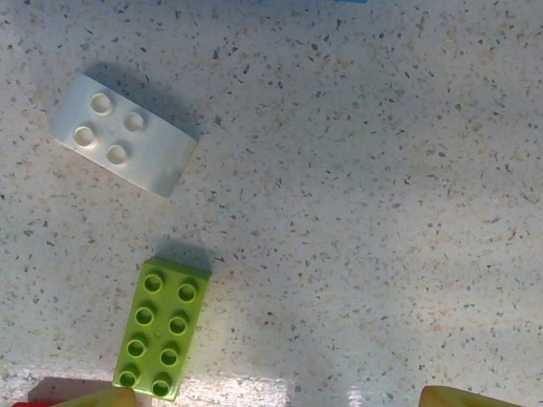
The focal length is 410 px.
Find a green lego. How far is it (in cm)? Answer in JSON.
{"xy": [160, 326], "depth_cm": 19.3}
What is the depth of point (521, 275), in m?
0.216
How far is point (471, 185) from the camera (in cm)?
20.9
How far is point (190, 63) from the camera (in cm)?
19.7
